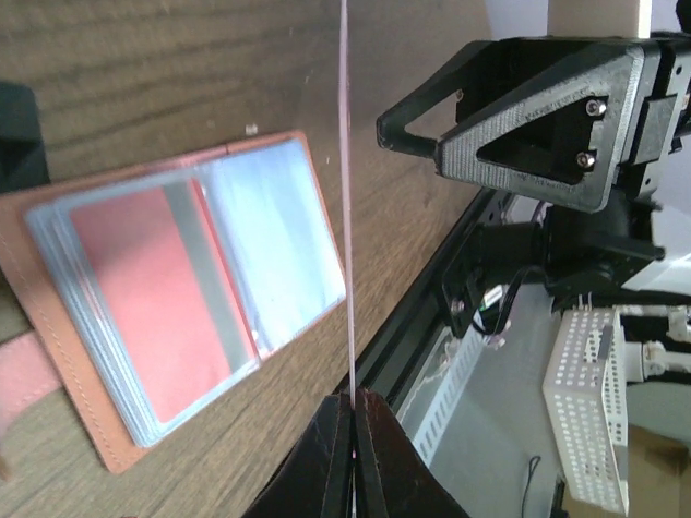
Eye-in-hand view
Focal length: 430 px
<question>Determine the additional camera distance of the point at (609, 221) over the point at (54, 286).</question>
<answer>Something like 7.8 inches.</answer>
<question>Determine the additional camera distance of the point at (429, 311) over the point at (614, 181).</question>
<answer>Something like 6.8 inches.</answer>
<question>Determine the additional camera distance of the point at (477, 432) over the point at (560, 33).</question>
<answer>Something like 8.8 inches.</answer>
<question>How far apart are the point at (477, 432) and the point at (560, 33) in real space, point to point?</question>
<answer>Best guess: 14.3 inches.</answer>
<question>Estimate how far from the lens the point at (505, 501) is.</question>
<answer>The camera is 18.9 inches from the point at (505, 501).</answer>
